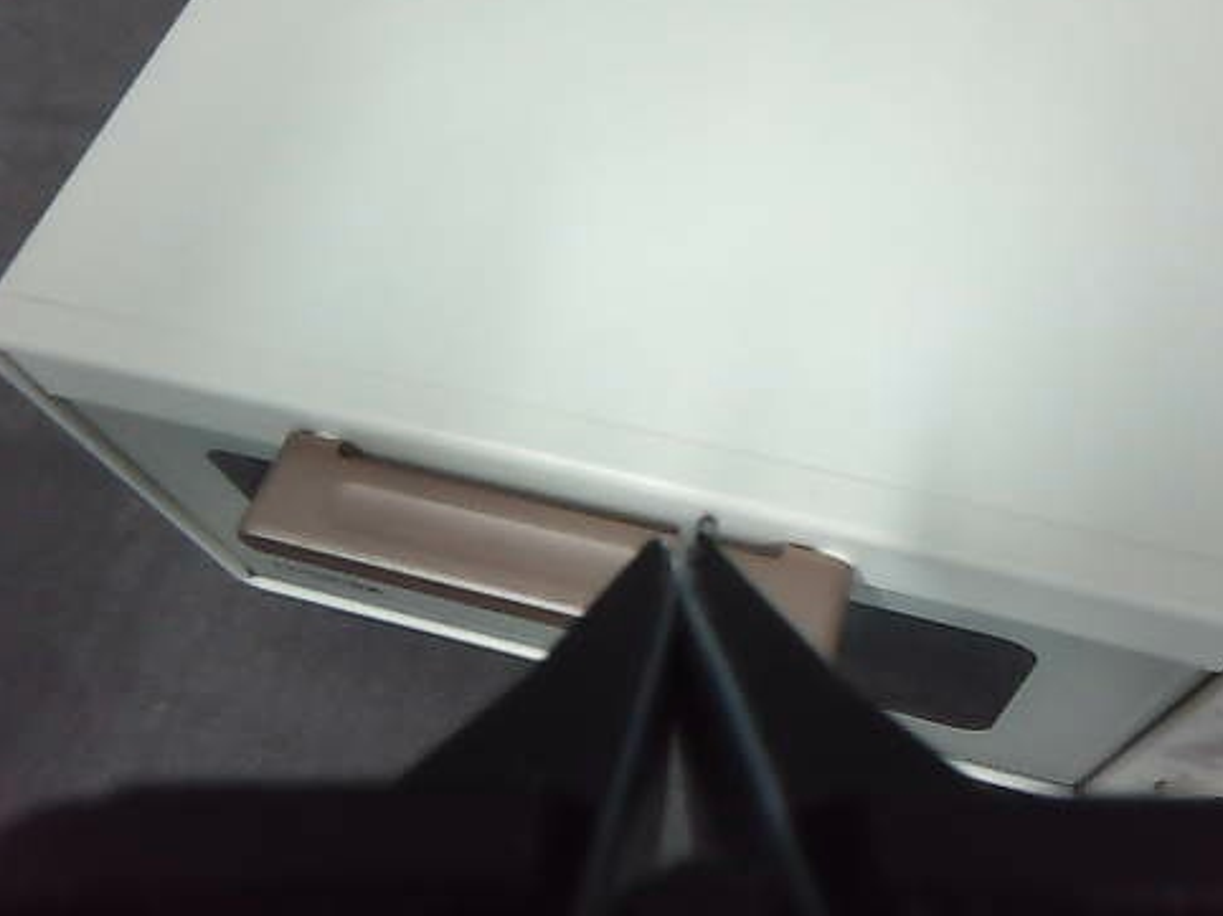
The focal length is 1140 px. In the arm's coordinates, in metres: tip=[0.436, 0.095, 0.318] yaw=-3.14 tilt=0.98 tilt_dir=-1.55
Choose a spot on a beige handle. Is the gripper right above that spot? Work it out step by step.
Beige handle: pixel (442, 539)
Where the gripper would land: (693, 776)
Error right in the image ≈ -0.054 m
Error up in the image ≈ 0.052 m
Image right, in the arm's axes = (cos(yaw), sin(yaw)) = (cos(-3.14), sin(-3.14)) = (-1.000, -0.002)
Image up, in the arm's axes = (-sin(yaw), cos(yaw)) = (0.002, -1.000)
Move = error right * image right + error up * image up = -0.054 * (-1.000, -0.002) + 0.052 * (0.002, -1.000) = (0.054, -0.052) m
Goal = tip + move = (0.436, 0.095) + (0.054, -0.052) = (0.490, 0.043) m
Distance to move = sqrt(0.054^2 + (-0.052)^2) = 0.075 m
Lined up (within 0.02 m)? 0.075 >= 0.02, so no
